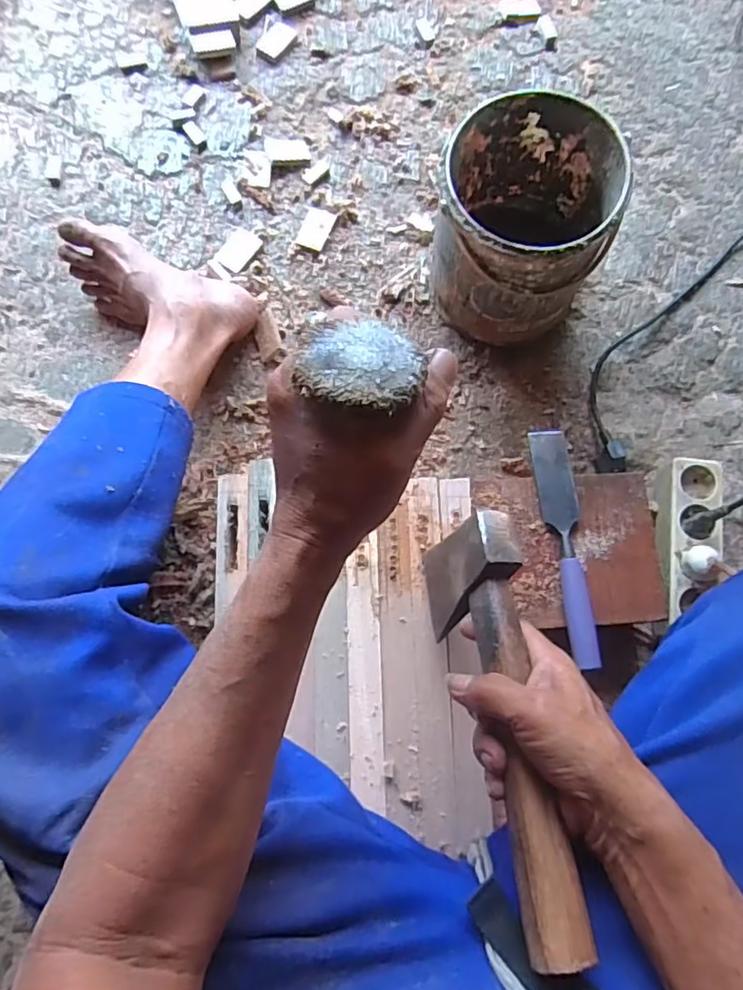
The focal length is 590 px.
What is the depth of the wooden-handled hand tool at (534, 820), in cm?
40.2
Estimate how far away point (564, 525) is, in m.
0.568
